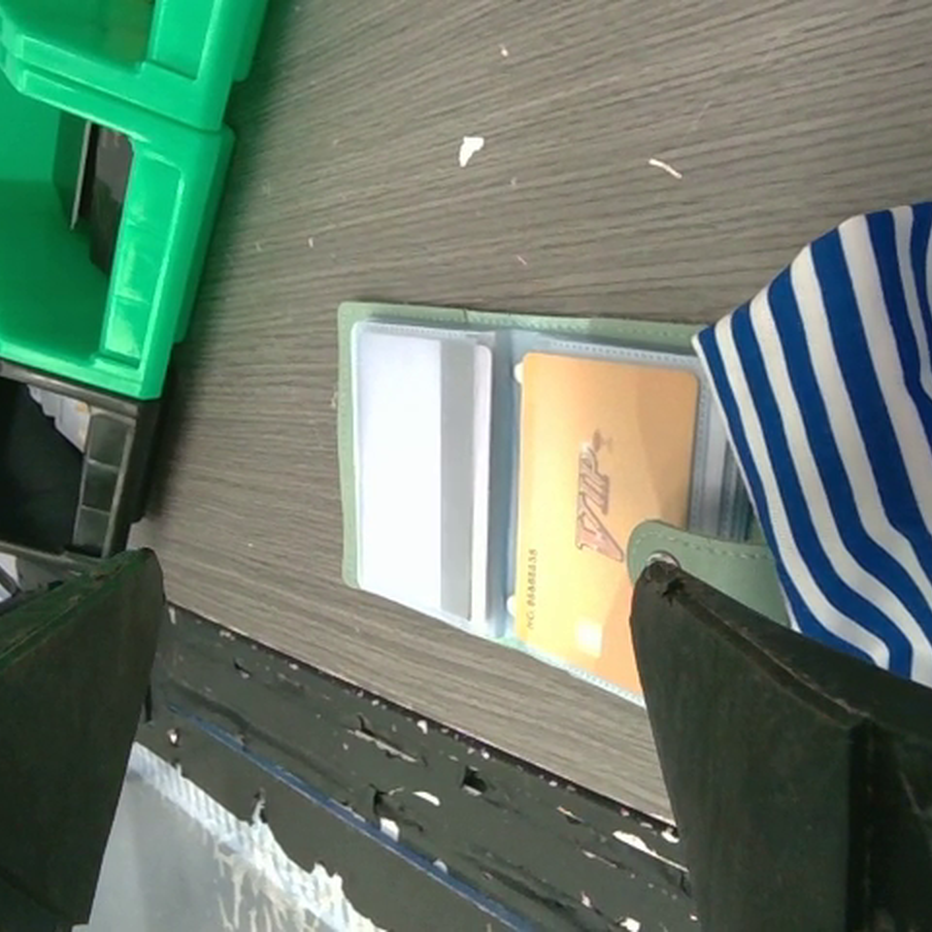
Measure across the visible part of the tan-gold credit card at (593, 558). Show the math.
Real span ≈ 8.5 cm
Edges: (584, 668), (611, 361)
Span in pixels = √((611 − 584)² + (668 − 361)²) = 308 px
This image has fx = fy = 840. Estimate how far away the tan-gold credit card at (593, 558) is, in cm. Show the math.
Depth = focal length × real span ÷ span in pixels = 840 × 8.5 ÷ 308 = 23.2 cm
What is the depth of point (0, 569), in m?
0.638
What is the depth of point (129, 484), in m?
0.397
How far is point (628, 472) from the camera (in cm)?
20.9
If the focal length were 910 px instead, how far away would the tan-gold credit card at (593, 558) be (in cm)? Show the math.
Depth = focal length × real span ÷ span in pixels = 910 × 8.5 ÷ 308 = 25.1 cm
